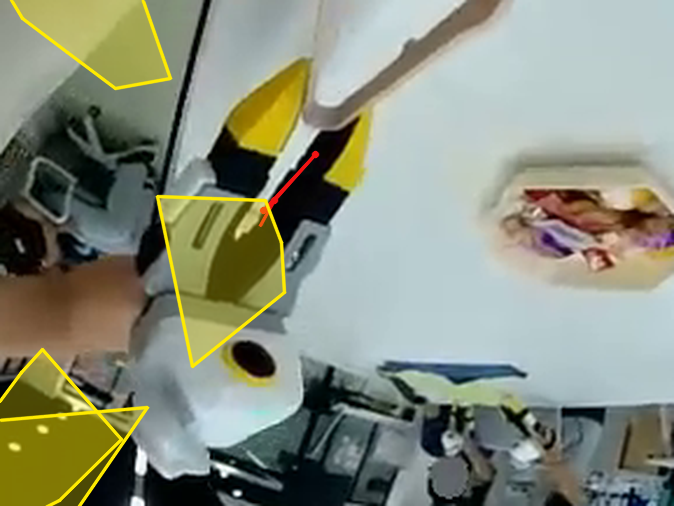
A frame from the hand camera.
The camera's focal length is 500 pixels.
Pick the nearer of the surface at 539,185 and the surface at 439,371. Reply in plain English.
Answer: Of the surface at 539,185 and the surface at 439,371, the lower depth value goes to the surface at 539,185.
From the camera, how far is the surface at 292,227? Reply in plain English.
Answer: From where the picture was taken, the surface at 292,227 is about 0.252m away.
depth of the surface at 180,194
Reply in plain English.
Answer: The depth of the surface at 180,194 is 0.214m.
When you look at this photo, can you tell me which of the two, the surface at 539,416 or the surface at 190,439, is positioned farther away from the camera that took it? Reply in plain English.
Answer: For the surface at 539,416 versus the surface at 190,439, the deeper object is the surface at 539,416.
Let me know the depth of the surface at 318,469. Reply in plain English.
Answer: From the lens, the surface at 318,469 is about 1.914m away.
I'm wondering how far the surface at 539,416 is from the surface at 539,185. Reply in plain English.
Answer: The straight-line distance between the surface at 539,185 and the surface at 539,416 is 1.288m.
